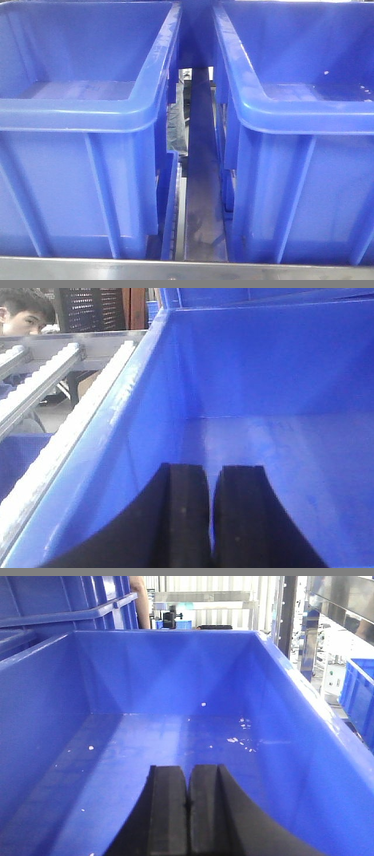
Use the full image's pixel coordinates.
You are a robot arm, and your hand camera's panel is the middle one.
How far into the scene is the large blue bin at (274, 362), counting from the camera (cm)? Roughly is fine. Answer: 56 centimeters
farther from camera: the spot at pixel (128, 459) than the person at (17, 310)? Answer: No
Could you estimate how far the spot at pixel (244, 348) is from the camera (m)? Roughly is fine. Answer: 0.55 meters
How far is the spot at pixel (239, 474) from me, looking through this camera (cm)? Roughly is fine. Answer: 11 centimeters
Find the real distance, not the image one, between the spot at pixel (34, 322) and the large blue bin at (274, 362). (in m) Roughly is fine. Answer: 1.14 meters
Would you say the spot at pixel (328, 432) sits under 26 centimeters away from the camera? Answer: No
